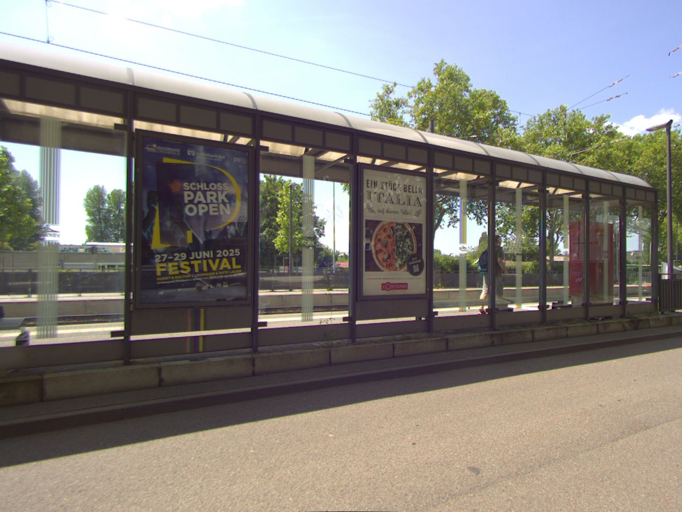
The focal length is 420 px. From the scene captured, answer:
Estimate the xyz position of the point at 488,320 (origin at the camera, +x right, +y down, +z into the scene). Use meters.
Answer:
(2.51, 1.05, 7.08)

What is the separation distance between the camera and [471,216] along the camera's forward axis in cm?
4204

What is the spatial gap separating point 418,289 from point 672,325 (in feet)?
23.3

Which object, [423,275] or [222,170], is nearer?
[222,170]

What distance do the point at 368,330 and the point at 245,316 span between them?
181 cm

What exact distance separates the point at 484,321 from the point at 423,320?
1.31m

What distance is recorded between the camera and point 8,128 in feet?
17.8

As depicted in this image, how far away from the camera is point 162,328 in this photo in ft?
15.2

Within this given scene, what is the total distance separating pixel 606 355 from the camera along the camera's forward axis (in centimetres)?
672

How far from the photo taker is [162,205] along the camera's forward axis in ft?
15.2

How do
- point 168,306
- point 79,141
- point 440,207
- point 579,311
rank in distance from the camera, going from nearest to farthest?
point 168,306
point 79,141
point 579,311
point 440,207

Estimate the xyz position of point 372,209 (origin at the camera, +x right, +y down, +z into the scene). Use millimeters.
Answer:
(460, -636, 6030)

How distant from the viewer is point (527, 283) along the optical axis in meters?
26.4

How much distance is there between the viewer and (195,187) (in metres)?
4.82

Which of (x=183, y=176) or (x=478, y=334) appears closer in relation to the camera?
(x=183, y=176)

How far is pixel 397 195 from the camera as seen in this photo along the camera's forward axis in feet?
20.4

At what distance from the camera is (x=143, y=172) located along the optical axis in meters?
4.56

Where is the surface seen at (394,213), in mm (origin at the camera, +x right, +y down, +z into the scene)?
(804, -602, 6228)

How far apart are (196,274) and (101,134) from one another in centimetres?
274

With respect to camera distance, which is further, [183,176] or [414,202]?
[414,202]

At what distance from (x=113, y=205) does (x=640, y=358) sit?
25.5 ft

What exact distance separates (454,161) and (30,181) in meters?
5.60

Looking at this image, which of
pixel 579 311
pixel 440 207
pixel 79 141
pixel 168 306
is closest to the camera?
pixel 168 306
